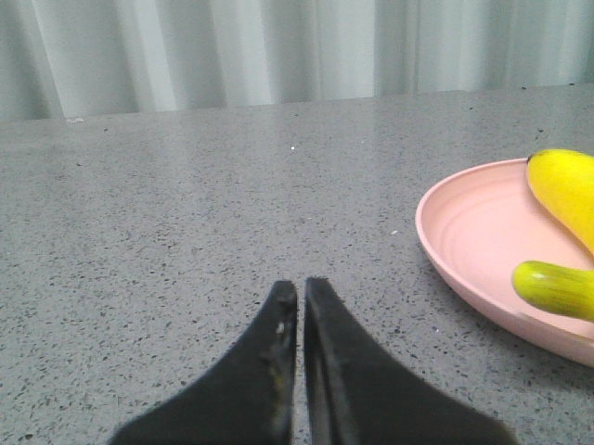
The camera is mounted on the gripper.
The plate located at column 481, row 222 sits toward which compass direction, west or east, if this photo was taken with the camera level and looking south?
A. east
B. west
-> B. west
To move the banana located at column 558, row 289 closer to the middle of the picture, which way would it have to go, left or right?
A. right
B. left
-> B. left
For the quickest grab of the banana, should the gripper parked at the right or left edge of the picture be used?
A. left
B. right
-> B. right
